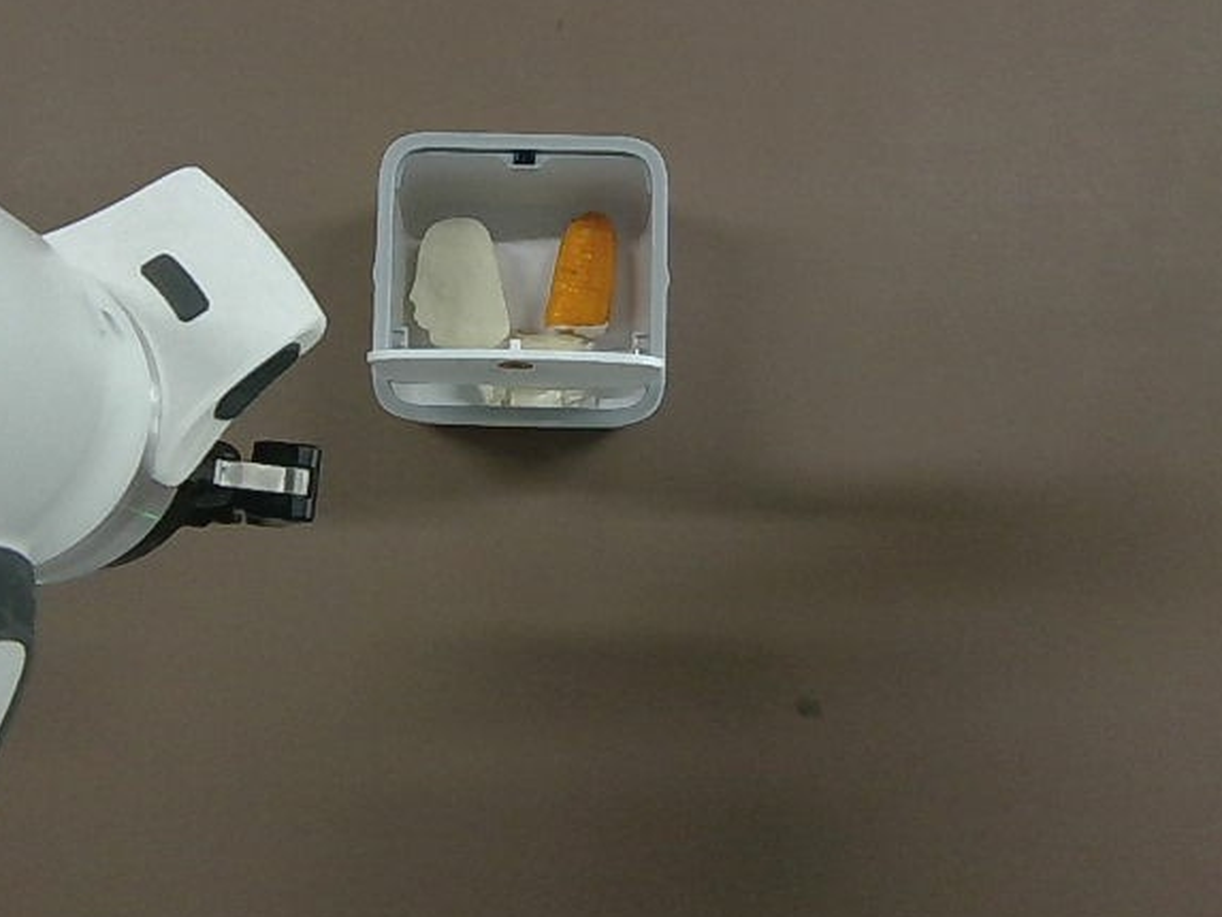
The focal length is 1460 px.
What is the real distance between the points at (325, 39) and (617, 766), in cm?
46.8
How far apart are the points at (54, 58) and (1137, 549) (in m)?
0.71
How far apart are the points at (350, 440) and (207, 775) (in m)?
0.21
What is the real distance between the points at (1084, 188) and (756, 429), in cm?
25.2
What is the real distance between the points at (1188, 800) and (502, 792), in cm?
39.8
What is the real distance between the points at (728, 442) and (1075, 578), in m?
0.22
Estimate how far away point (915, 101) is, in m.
0.90
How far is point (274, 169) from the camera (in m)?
0.89
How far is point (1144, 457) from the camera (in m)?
0.87
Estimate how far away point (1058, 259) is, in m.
0.89
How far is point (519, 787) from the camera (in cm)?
84.7
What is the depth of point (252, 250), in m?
0.43
